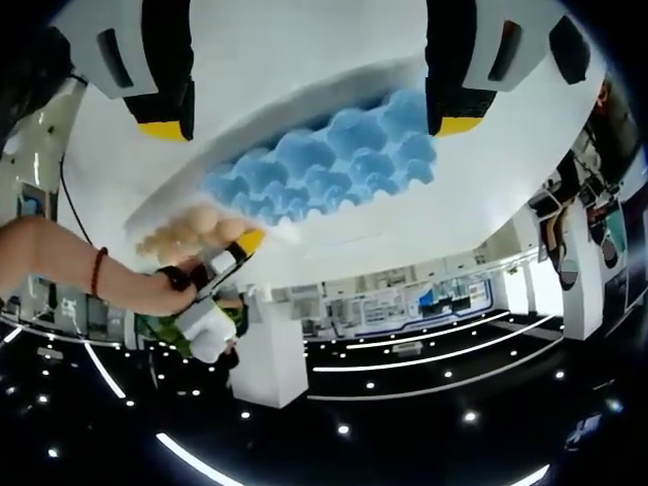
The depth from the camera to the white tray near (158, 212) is 0.247 m.
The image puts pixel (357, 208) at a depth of 0.383 m.
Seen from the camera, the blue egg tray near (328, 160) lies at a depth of 0.189 m.
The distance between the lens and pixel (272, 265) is 0.719 m.
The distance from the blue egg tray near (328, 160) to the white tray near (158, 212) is 0.251 m.
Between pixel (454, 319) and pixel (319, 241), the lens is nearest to pixel (319, 241).
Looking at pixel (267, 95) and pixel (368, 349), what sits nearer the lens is pixel (267, 95).
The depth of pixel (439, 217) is 0.470 m.
